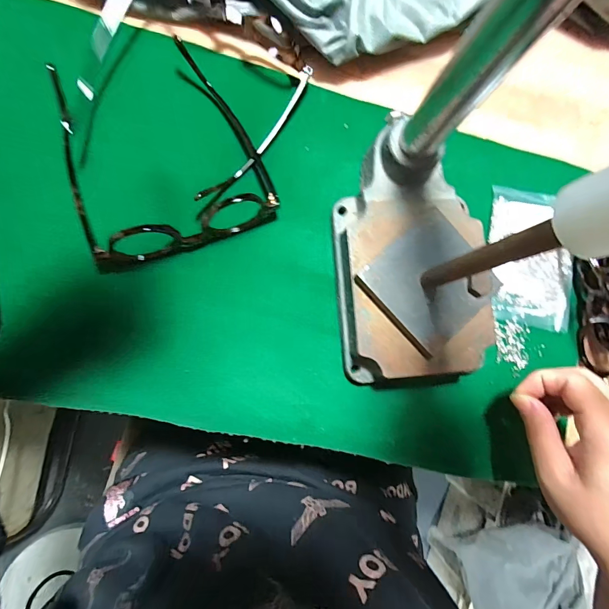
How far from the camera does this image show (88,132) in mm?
272

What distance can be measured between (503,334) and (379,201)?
0.507 feet

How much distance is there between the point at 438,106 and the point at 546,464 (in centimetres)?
23.2

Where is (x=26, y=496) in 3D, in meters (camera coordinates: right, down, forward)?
(-0.593, 0.409, 0.753)

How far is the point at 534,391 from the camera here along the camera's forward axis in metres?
0.248

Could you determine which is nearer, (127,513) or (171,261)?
(171,261)

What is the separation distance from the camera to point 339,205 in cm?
28.6

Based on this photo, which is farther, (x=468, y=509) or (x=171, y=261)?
(x=468, y=509)

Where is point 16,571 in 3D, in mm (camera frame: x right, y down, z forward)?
(-663, 615, 813)

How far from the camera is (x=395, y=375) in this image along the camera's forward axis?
0.255m

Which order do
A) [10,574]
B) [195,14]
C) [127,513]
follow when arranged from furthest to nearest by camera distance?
[10,574], [127,513], [195,14]

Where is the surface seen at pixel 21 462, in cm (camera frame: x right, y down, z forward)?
(-57.9, 32.3, 72.4)

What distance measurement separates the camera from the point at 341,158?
0.301 meters

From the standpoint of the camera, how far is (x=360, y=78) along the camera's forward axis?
12.52 inches

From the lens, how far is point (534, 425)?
242 mm

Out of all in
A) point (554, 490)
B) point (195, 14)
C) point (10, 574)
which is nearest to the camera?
point (554, 490)

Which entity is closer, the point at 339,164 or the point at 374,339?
the point at 374,339

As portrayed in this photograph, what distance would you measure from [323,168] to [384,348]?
0.156 metres

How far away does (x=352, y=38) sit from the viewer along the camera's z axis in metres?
0.278

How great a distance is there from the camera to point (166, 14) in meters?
0.290

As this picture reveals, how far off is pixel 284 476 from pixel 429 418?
6.43 inches

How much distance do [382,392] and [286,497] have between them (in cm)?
13.5

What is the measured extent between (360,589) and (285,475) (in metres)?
0.149
